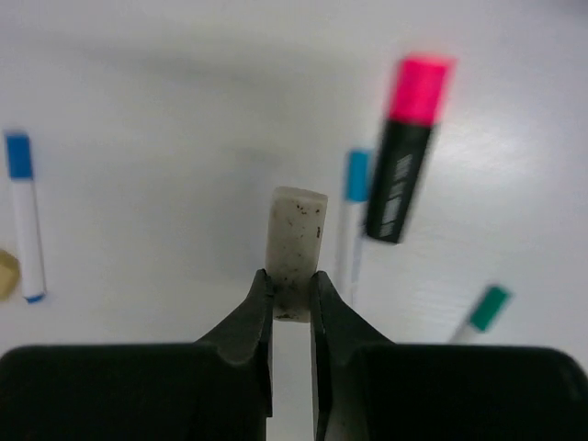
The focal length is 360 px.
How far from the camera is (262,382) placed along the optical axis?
0.071 meters

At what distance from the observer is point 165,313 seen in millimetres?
268

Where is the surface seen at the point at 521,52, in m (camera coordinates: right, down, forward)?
(0.124, -0.096, 0.200)

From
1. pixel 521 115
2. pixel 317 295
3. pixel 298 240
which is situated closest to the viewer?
pixel 317 295

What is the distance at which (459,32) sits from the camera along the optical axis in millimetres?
201

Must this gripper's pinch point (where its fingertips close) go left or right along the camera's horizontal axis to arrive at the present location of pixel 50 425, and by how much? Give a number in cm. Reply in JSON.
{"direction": "left", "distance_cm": 1.8}

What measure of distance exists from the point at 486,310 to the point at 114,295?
0.265 metres

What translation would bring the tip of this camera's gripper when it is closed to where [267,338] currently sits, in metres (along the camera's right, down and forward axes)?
(-0.005, 0.005, -0.066)

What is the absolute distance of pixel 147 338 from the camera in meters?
0.276

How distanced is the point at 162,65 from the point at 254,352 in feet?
0.694

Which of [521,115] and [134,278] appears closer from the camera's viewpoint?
[521,115]

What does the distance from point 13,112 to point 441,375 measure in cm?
30.6

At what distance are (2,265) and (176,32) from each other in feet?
0.703

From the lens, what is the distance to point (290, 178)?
0.761 ft

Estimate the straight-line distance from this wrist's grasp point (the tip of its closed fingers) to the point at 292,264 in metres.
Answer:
0.015

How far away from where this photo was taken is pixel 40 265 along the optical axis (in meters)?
0.267

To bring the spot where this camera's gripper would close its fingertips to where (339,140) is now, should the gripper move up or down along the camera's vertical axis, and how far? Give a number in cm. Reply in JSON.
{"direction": "up", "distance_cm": 7.4}

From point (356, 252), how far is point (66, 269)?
215 millimetres

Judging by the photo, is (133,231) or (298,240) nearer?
(298,240)

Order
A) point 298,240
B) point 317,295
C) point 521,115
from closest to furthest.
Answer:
point 317,295, point 298,240, point 521,115

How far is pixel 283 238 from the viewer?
133mm

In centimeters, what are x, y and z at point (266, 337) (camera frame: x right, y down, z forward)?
(-0.8, 2.6, 8.3)

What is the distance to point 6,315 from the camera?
28.5 centimetres

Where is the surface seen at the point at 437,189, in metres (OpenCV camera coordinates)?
(0.085, -0.022, 0.224)

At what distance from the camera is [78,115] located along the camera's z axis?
0.774ft

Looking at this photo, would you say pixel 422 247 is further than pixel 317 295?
Yes

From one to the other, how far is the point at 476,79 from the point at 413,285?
0.132 meters
